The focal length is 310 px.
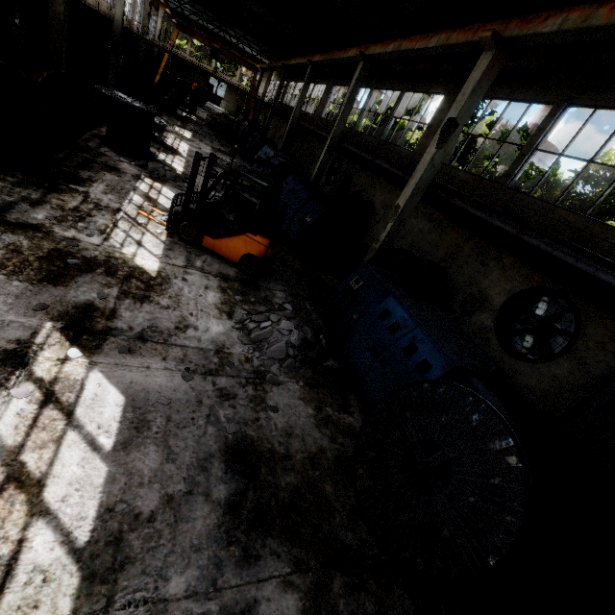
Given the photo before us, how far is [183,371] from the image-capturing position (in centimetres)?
483

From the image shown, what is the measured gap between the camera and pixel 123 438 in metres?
3.67

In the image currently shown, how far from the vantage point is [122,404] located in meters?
4.00

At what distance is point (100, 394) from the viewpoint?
3.98m

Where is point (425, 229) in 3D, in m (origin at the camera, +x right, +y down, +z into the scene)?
(5.11, -3.40, 13.34)

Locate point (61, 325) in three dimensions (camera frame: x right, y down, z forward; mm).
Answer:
(-3663, 264, 4570)

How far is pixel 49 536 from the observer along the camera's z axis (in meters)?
2.75

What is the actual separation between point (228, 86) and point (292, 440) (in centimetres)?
6524

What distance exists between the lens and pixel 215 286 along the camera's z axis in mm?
7199

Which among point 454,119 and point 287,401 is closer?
point 287,401

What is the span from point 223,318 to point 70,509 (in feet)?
12.6

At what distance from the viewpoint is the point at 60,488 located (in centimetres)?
305

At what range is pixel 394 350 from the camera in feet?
18.5

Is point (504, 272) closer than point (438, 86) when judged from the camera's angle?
Yes

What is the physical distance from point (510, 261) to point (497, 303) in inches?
53.6

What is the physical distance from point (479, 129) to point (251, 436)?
26141 millimetres

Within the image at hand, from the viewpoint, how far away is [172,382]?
4.58m

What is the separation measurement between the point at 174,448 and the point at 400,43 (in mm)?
16184

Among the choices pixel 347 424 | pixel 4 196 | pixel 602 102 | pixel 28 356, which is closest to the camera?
pixel 28 356

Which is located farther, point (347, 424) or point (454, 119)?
point (454, 119)

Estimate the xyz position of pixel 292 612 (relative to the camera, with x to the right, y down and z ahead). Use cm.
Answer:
(-15, 301, 303)

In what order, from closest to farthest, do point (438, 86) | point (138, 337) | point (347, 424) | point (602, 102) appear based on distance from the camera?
point (138, 337) < point (347, 424) < point (602, 102) < point (438, 86)

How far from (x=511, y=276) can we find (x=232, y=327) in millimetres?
8741
